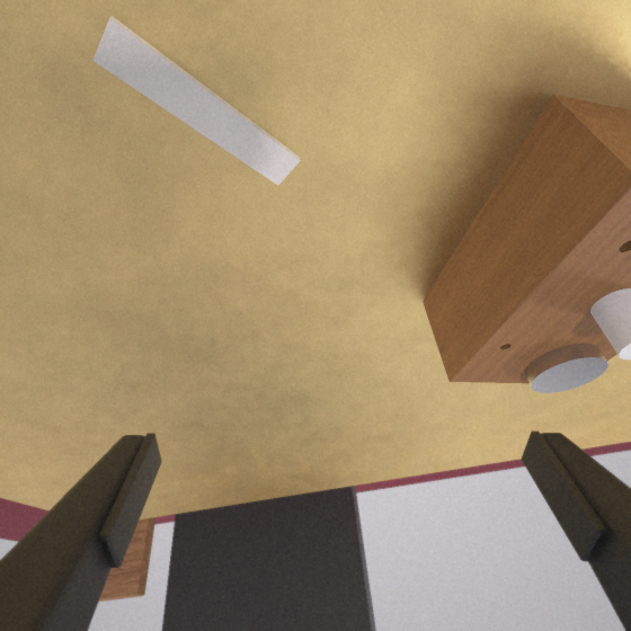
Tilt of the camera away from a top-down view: 52 deg
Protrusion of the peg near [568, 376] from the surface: 0.009 m
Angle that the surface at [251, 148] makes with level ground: 0 deg
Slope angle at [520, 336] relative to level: 0 deg
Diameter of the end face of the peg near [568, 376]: 0.042 m
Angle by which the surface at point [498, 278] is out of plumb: 0 deg
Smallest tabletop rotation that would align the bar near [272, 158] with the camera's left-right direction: 42 deg
